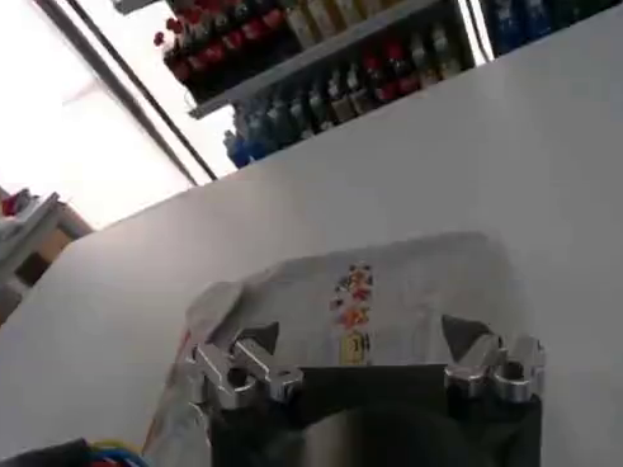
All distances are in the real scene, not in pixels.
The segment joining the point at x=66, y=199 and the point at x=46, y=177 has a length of 0.17 metres.
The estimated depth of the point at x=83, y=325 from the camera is 0.58 metres.
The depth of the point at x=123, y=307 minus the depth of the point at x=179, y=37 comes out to -0.80 metres.
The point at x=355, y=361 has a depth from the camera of 0.31 metres.
